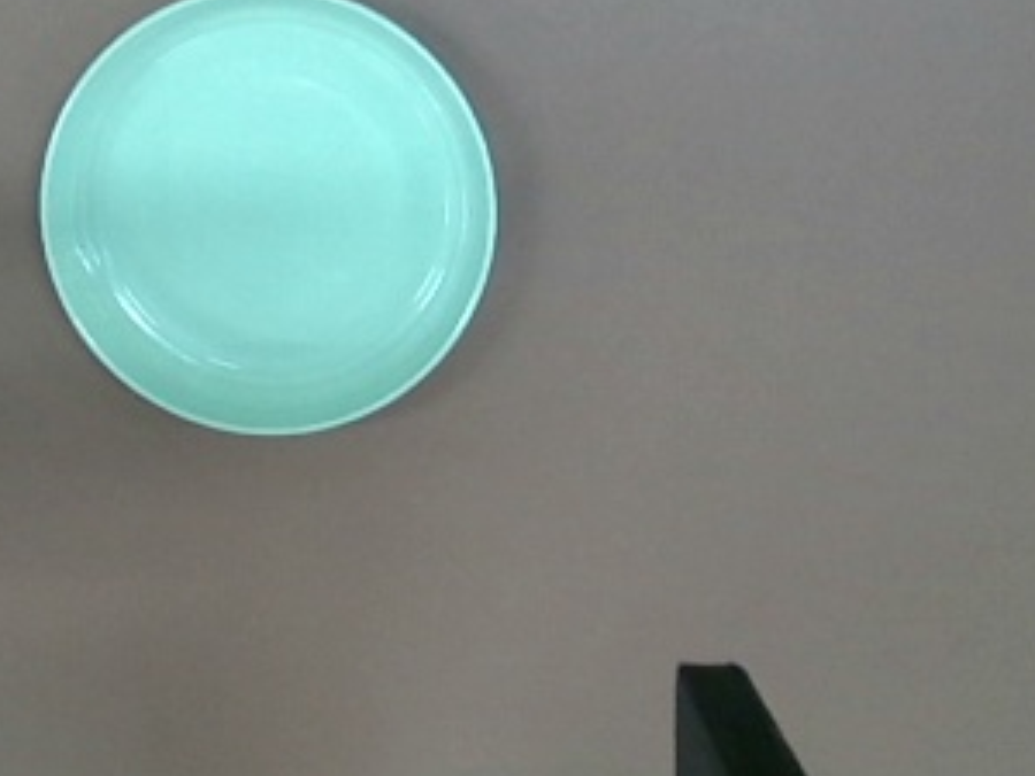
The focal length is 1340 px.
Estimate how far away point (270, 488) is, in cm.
62.4
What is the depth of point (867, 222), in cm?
59.7
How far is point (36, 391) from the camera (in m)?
0.62
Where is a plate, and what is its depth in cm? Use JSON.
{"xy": [267, 181], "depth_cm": 59.9}
